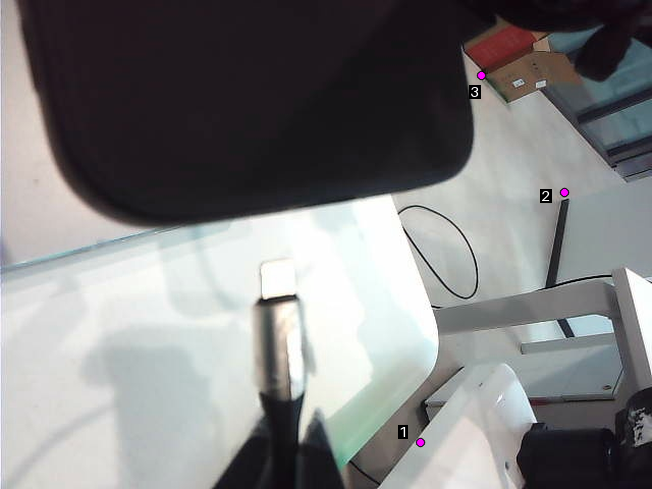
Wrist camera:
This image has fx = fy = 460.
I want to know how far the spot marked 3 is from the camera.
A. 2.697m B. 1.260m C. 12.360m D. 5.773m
A.
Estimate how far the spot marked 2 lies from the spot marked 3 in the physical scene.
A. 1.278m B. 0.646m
A.
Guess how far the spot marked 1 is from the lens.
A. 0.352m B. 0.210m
A.
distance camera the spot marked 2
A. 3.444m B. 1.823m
A.
